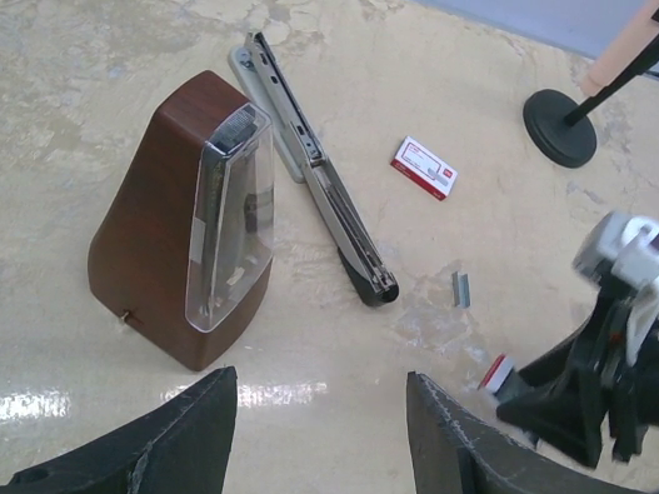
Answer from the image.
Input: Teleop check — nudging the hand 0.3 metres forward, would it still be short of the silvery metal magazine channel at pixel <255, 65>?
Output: yes
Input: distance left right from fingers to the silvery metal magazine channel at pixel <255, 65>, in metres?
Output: left: 0.08 metres
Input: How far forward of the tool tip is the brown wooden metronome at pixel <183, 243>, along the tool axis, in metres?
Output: 0.10 metres
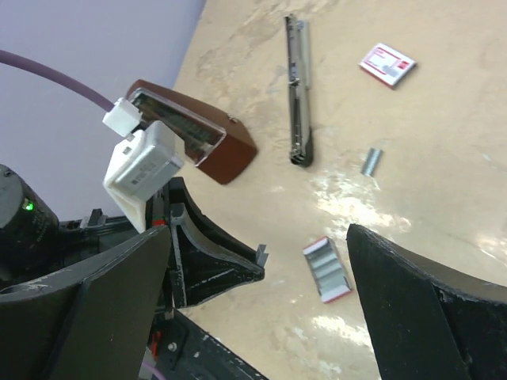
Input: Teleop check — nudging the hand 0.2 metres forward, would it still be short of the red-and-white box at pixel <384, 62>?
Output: yes
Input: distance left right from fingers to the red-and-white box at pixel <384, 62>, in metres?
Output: right: 0.17 metres
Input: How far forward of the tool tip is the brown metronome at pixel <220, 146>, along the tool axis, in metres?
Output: 0.29 metres
